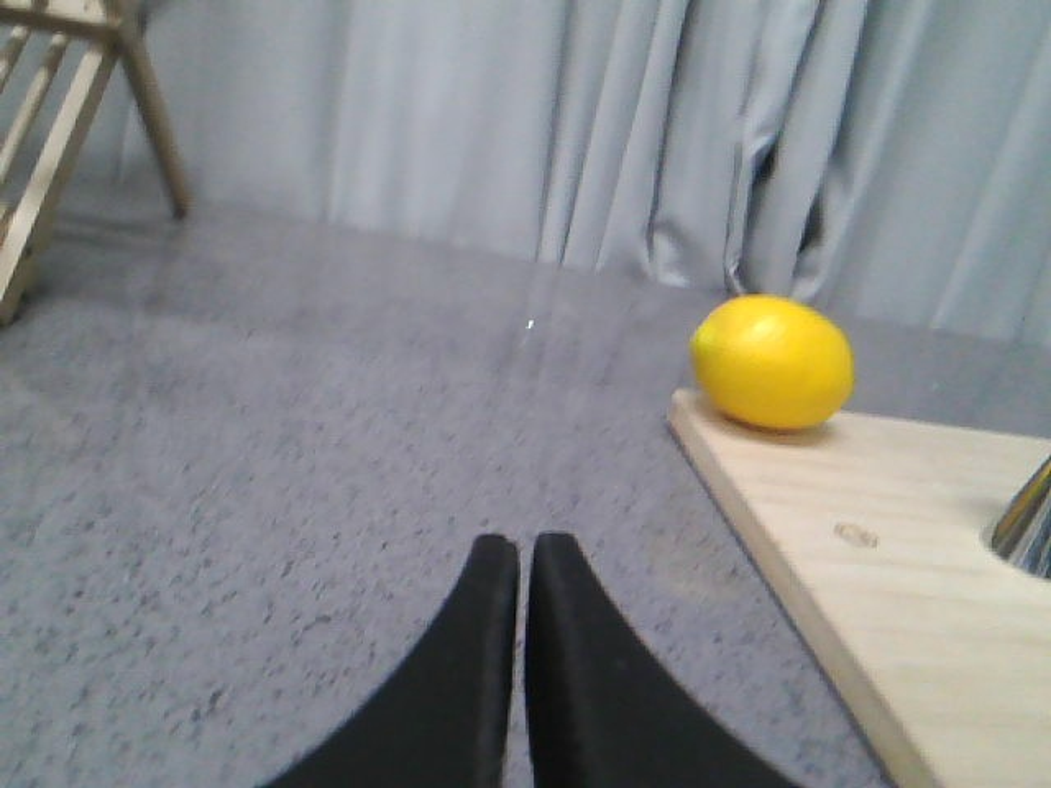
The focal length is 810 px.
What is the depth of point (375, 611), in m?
0.260
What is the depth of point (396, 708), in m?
0.072
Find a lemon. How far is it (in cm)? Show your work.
Position in the image: (772, 360)
Edges: (693, 362), (853, 362)
Apparent size = 853 − 693 = 160 px
Physical size ≈ 7.7 cm
Distance = focal length × physical size / apparent size = 810 × 7.7 / 160 = 39.0 cm
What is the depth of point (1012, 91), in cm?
74.8
